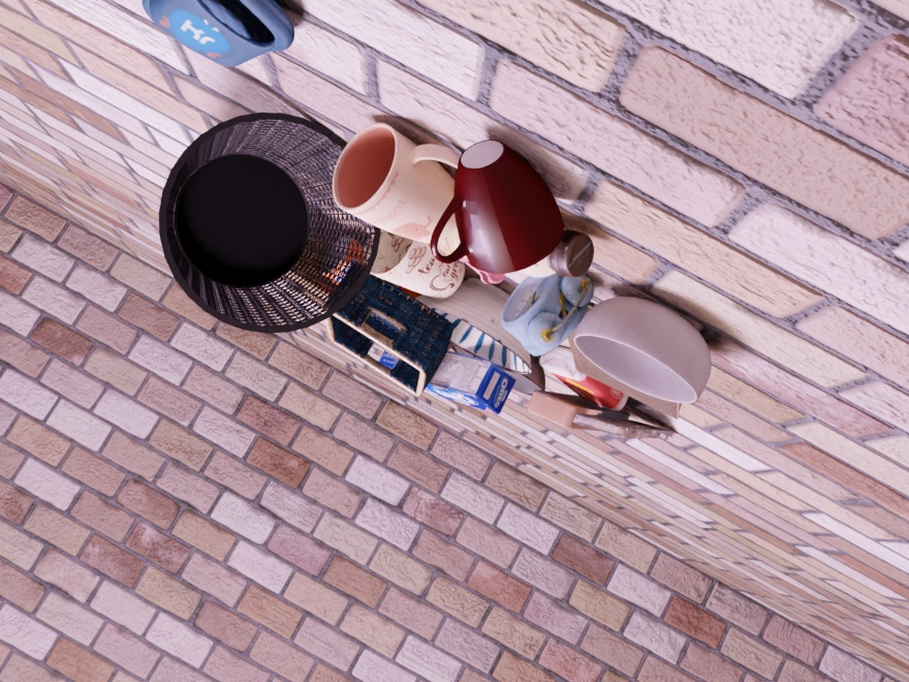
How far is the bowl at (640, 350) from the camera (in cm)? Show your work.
Opposite edges: (580, 320), (707, 383)
True size across the line of sight ≈ 13.8 cm
Size in the image = √((707 - 580)² + (383 - 320)²) = 142 px
Focal length ≈ 950 px
Depth = focal length · true size / size in the image = 950 · 13.8 / 142 = 92.3 cm
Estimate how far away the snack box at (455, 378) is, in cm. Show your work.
Opposite edges: (381, 355), (510, 392)
True size across the line of sight ≈ 18.4 cm
Size in the image = √((510 - 381)² + (392 - 355)²) = 134 px
Depth = focal length · true size / size in the image = 950 · 18.4 / 134 = 130.4 cm
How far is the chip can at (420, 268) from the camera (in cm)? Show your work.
Opposite edges: (358, 355), (455, 263)
True size across the line of sight ≈ 18.4 cm
Size in the image = √((455 - 358)² + (355 - 263)²) = 134 px
Depth = focal length · true size / size in the image = 950 · 18.4 / 134 = 130.4 cm
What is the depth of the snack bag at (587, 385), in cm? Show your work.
Opposite edges: (548, 352), (619, 410)
True size across the line of sight ≈ 12.5 cm
Size in the image = √((619 - 548)² + (410 - 352)²) = 92 px
Depth = focal length · true size / size in the image = 950 · 12.5 / 92 = 129.1 cm
